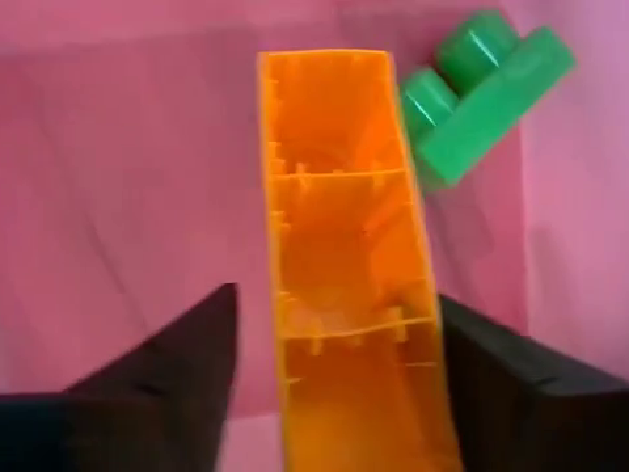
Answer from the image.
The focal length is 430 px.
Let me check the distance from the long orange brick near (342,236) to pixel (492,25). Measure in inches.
4.3
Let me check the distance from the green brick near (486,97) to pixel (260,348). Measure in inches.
5.4
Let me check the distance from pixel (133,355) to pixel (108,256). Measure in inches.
4.8
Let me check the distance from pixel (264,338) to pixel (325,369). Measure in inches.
4.2
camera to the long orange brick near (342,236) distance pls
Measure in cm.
11.2
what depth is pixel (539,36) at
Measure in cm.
15.7
